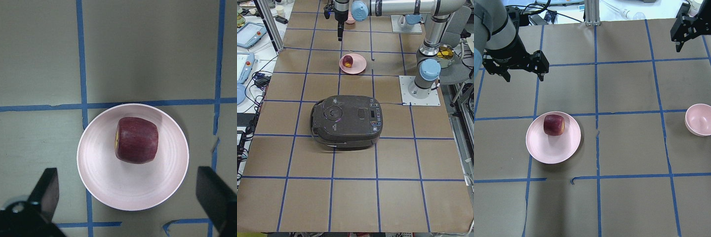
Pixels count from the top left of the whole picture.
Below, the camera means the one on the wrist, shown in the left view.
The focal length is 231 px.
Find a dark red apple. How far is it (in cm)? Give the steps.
Position in the image: (137, 139)
Opposite edges: (134, 163), (138, 117)
Span in the image = √((138 − 134)² + (163 − 117)²) = 46 px
Physical span ≈ 7.4 cm
Depth = focal length × physical span / span in the image = 231 × 7.4 / 46 = 37.2 cm
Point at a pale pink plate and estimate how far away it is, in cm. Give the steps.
Position in the image: (131, 190)
Opposite edges: (76, 157), (188, 157)
Span in the image = 188 − 76 = 112 px
Physical span ≈ 19.8 cm
Depth = focal length × physical span / span in the image = 231 × 19.8 / 112 = 40.8 cm
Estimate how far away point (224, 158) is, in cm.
43.8
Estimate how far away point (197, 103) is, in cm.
41.9
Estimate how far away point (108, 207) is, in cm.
45.5
